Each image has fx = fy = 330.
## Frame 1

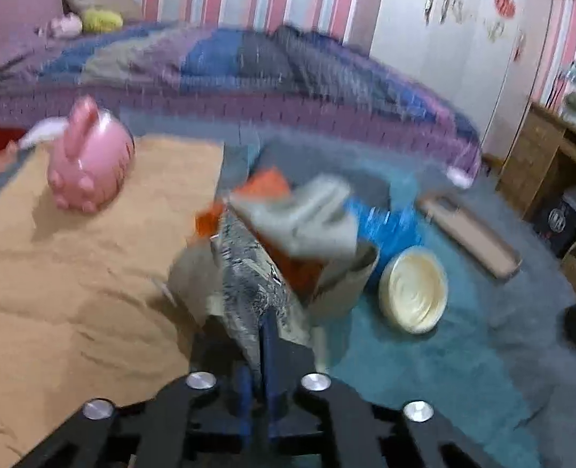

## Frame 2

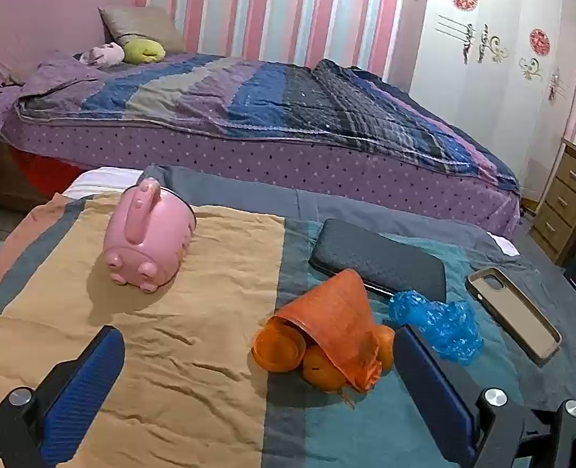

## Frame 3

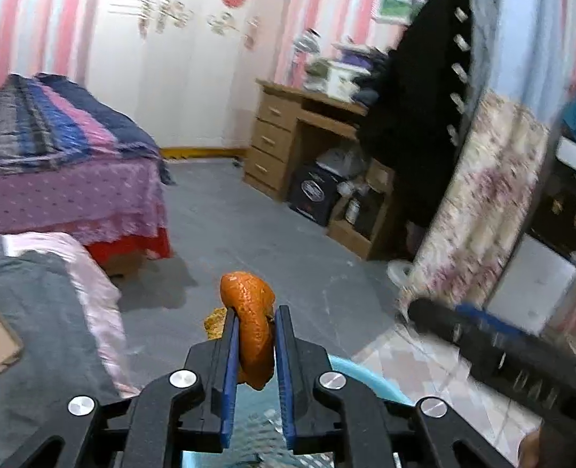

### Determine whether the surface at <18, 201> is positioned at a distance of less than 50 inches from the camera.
yes

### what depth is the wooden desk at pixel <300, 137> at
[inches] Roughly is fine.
77 inches

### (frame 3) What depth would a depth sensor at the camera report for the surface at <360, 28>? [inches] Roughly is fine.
80 inches

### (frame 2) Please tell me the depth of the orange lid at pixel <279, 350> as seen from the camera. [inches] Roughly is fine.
9 inches

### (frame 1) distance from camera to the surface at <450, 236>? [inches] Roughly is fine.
13 inches

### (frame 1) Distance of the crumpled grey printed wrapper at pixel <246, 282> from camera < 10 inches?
yes

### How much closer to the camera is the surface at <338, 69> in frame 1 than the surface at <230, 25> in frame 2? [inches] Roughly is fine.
52 inches

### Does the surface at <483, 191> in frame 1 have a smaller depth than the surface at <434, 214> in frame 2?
yes

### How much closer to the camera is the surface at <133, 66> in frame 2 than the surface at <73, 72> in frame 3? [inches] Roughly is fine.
27 inches

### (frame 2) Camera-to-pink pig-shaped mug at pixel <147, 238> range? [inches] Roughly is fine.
9 inches

